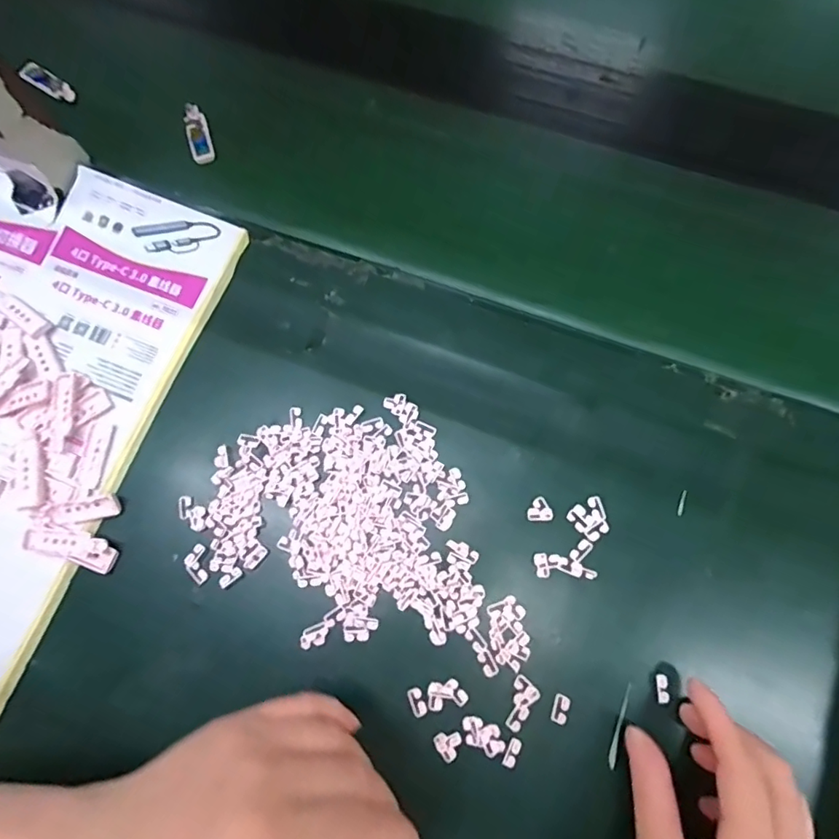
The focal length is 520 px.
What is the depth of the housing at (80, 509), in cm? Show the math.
Edge pixels: (48, 516), (120, 503)
Real span: about 4.7 cm
Span in pixels = sqrt((120 - 48)^2 + (516 - 503)^2) = 73 px
Depth = focal length * real span / span in pixels = 520 * 4.7 / 73 = 33.5 cm
